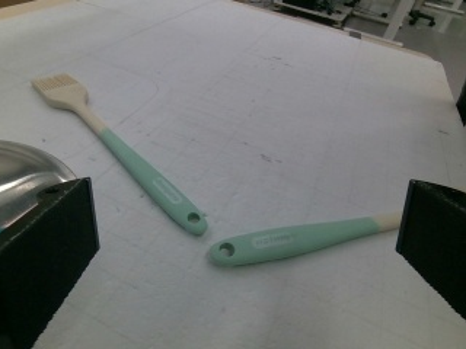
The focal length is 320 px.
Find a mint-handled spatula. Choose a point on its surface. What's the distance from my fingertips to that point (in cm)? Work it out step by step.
Where the fingertips would meet: at (242, 195), depth ≈ 11.4 cm
Mint-handled spatula: at (268, 245), depth ≈ 17.0 cm
Ahead = object depth - fingertip depth = 17.0 - 11.4 = 5.6 cm
Right of the fingertips ≈ 1.9 cm
Down from the fingertips ≈ 3.1 cm
Total distance = √(ahead² + right² + down²) = √(5.6² + 1.9² + 3.1²) = 6.7 cm
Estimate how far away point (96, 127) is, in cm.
22.8
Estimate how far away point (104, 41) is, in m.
0.356
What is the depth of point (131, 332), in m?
0.135
